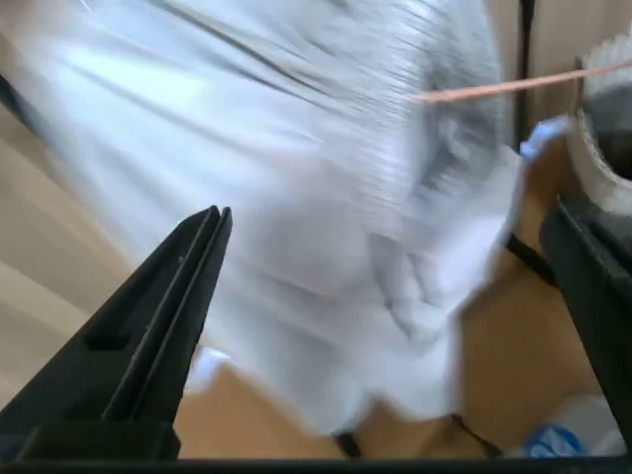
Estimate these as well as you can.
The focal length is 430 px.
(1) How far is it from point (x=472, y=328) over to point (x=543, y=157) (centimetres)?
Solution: 62.9
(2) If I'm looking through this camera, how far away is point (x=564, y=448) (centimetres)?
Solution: 77.4
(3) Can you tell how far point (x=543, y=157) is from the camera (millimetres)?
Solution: 1335
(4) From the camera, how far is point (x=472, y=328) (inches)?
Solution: 45.4
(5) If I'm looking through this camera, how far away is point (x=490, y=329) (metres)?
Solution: 1.145
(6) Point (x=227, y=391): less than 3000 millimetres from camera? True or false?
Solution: true
